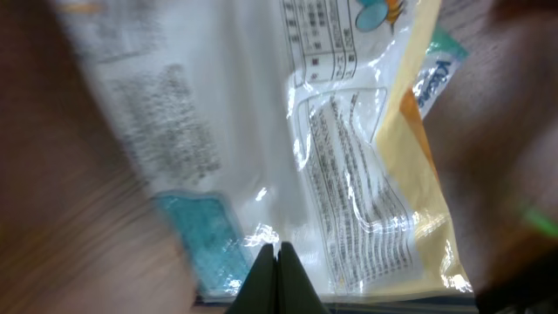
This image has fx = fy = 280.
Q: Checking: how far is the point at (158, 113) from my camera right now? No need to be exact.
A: 14 cm
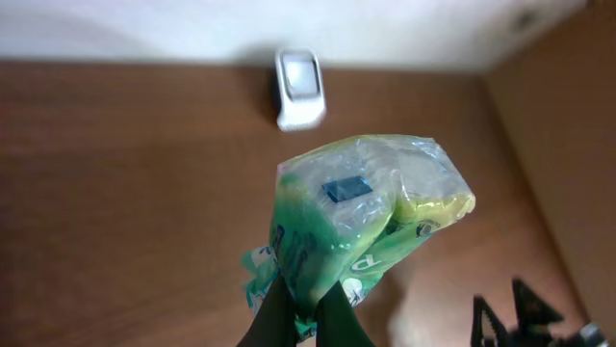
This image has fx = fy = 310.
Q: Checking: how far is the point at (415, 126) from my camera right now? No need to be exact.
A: 78 cm
